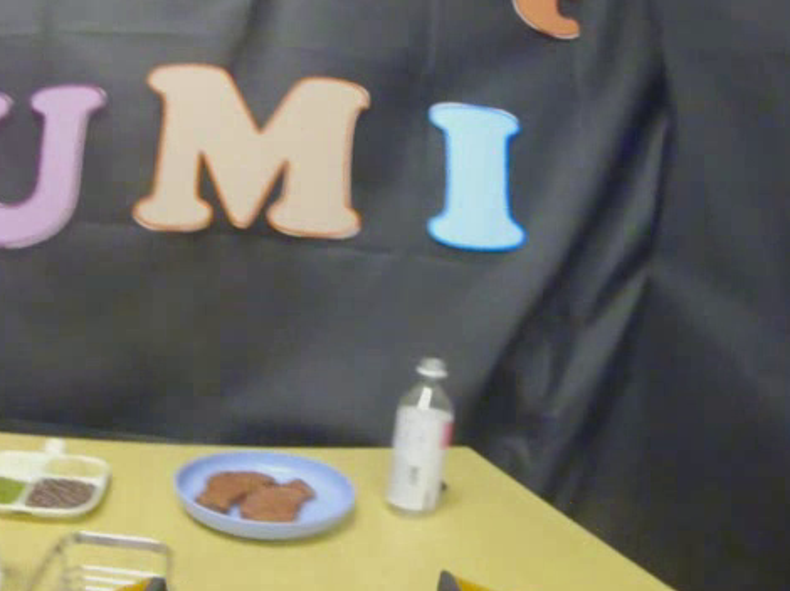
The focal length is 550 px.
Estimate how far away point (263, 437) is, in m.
0.96
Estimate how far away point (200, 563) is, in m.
0.47
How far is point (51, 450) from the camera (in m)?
0.66
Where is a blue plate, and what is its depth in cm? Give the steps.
Pixel: (326, 509)
Opposite edges: (179, 496), (353, 496)
Apparent size = 353 - 179 = 174 px
True size ≈ 19.7 cm
Depth = focal length × true size / apparent size = 550 × 19.7 / 174 = 62.3 cm
